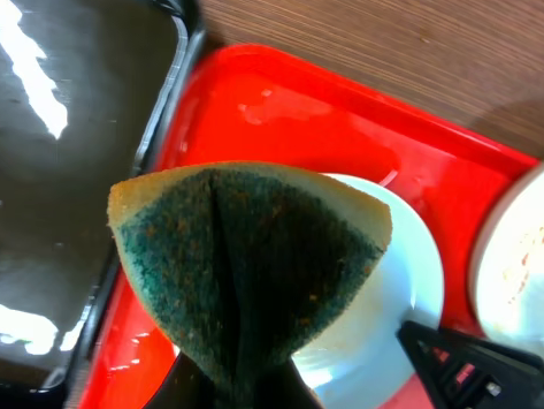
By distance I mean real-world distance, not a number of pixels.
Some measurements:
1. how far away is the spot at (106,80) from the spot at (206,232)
177 millimeters.
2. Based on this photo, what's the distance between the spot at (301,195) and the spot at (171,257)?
28 millimeters.
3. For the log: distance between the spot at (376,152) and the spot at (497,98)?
97 millimeters.
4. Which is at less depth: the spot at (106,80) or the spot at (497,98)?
The spot at (106,80).
